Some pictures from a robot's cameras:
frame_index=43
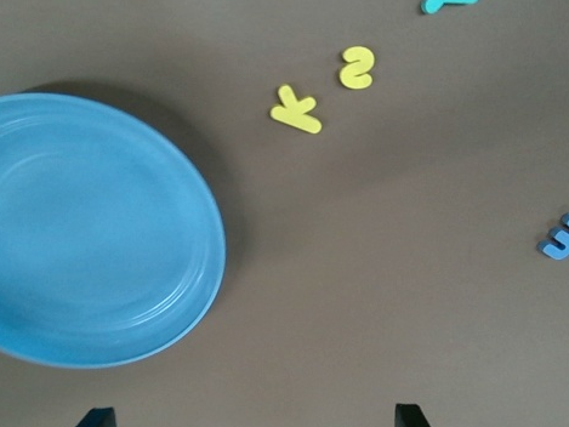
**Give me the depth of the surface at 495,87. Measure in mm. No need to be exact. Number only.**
314

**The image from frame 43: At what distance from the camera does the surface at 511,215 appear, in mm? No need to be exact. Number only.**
357

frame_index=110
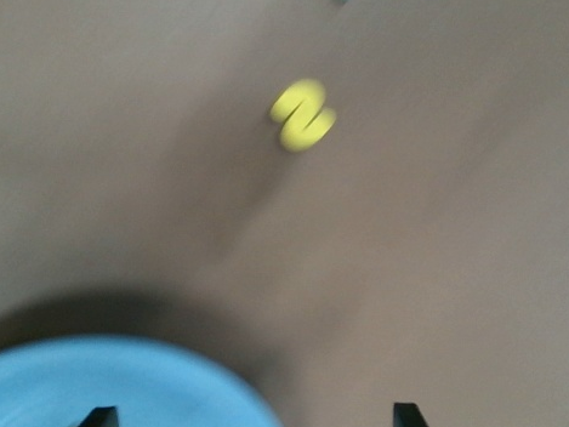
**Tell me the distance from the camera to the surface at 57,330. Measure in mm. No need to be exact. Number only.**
212

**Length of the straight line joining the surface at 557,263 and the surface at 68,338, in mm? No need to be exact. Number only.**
264

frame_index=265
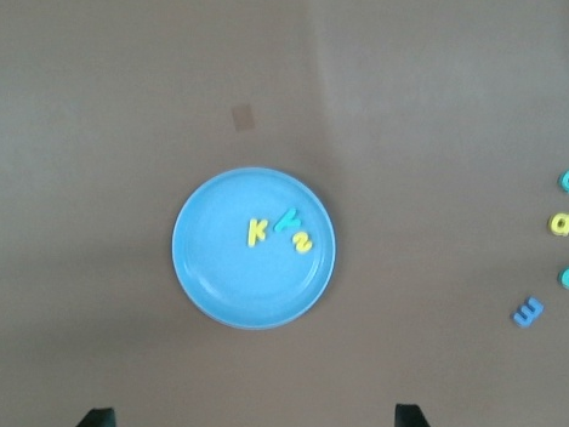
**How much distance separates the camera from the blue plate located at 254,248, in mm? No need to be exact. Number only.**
587

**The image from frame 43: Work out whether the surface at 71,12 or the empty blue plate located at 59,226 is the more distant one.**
empty blue plate located at 59,226

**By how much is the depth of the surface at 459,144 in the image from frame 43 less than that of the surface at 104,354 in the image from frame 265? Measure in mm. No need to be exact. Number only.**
281

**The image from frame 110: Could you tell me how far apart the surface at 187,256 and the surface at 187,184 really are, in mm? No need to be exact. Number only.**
34

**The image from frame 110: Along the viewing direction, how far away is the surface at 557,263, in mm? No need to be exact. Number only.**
267

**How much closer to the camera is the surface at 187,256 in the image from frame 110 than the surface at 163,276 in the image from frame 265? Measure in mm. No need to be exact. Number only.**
382

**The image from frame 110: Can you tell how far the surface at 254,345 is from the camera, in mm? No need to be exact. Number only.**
238

